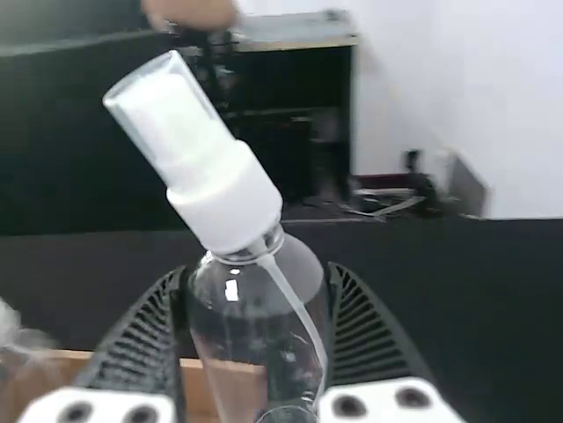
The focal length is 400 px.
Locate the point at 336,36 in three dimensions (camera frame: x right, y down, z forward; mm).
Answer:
(203, -572, 1339)

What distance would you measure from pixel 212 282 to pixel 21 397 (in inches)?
7.86

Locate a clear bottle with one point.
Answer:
(251, 345)

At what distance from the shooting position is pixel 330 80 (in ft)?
4.768

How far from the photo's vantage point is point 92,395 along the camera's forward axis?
77 mm

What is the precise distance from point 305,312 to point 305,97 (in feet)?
4.761

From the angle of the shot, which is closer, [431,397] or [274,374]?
[431,397]

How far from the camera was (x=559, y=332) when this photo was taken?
280mm

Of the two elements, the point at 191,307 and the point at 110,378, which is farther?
the point at 191,307

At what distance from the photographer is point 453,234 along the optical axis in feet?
1.215

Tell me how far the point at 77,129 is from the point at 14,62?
0.129 meters

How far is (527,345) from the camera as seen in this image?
0.905 ft

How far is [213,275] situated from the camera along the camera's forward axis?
0.116 m

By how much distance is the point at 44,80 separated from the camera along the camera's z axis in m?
0.624

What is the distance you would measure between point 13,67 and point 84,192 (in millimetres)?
236

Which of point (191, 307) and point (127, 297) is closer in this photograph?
point (191, 307)

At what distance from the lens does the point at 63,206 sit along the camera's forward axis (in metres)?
0.764

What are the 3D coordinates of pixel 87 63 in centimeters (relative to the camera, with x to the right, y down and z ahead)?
(-28.9, -22.3, 61.7)
